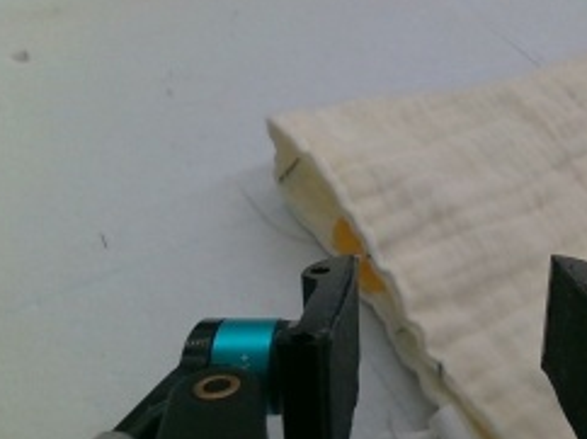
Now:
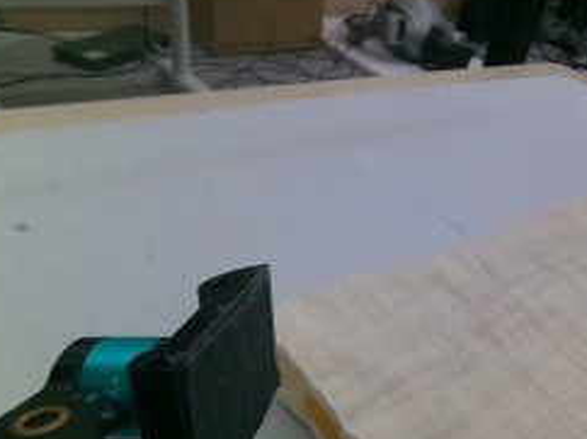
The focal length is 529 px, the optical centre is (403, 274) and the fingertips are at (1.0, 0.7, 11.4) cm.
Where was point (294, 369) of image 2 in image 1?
[323, 185]
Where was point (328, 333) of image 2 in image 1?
[368, 148]
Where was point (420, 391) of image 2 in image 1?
[479, 223]
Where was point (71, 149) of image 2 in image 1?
out of view
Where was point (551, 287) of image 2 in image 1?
out of view
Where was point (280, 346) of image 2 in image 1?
[309, 155]
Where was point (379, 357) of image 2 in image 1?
[430, 180]
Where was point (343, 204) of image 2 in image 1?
[392, 22]
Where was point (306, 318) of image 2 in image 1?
[343, 131]
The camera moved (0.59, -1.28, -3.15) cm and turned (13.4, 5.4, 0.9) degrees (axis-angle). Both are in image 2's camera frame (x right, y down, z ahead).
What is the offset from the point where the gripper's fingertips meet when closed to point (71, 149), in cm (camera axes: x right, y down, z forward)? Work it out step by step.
Match in image 1: out of view, so can't triangulate
Estimated depth ≈ 28.3 cm
Right of the camera ≈ -18.0 cm
Down from the camera ≈ -6.8 cm
Offset = (right, down, depth) - fingertips = (-18.0, -6.8, 28.3) - (1.0, 0.7, 11.4) = (-19.0, -7.5, 16.9) cm
Between the fingers? no
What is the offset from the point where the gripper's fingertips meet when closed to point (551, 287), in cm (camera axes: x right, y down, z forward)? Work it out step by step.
Match in image 1: out of view, so can't triangulate
Estimated depth ≈ 26.4 cm
Right of the camera = (x - centre x) · depth / focal length = (551 - 403) · 26.4 / 529 = 7.4 cm
Down from the camera = (y - centre y) · depth / focal length = (287 - 274) · 26.4 / 529 = 0.6 cm
Offset = (right, down, depth) - fingertips = (7.4, 0.6, 26.4) - (1.0, 0.7, 11.4) = (6.4, -0.1, 15.0) cm
Between the fingers? no
